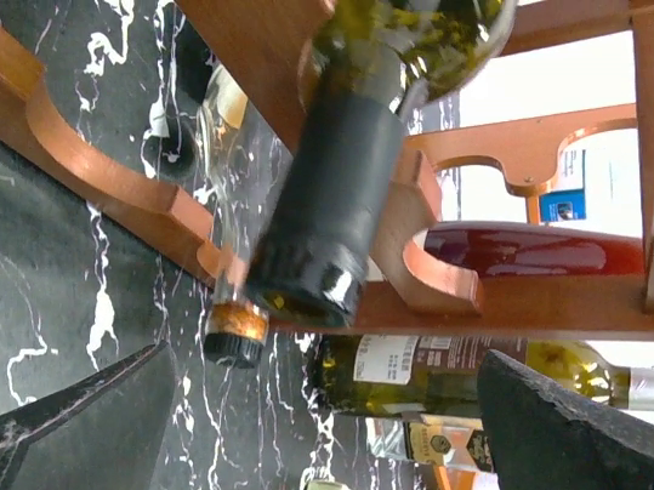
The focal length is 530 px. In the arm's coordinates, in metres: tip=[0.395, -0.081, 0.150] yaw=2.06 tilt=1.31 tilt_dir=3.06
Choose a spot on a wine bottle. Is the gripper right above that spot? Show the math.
Wine bottle: pixel (387, 376)
Where the gripper would land: (21, 350)
Gap right in the image ≈ 0.240 m
Gap up in the image ≈ -0.024 m
Image right, in the arm's axes = (cos(yaw), sin(yaw)) = (cos(2.06), sin(2.06)) = (-0.470, 0.883)
Image up, in the arm's axes = (-sin(yaw), cos(yaw)) = (-0.883, -0.470)
Move = gap right · image right + gap up · image up = 0.240 · (-0.470, 0.883) + (-0.024) · (-0.883, -0.470) = (-0.092, 0.223) m
Target = tip + move = (0.395, -0.081) + (-0.092, 0.223) = (0.303, 0.142) m
Length of the move = √((-0.092)² + 0.223²) = 0.241 m
Lined up (within 0.02 m)? 0.241 ≥ 0.02, so no
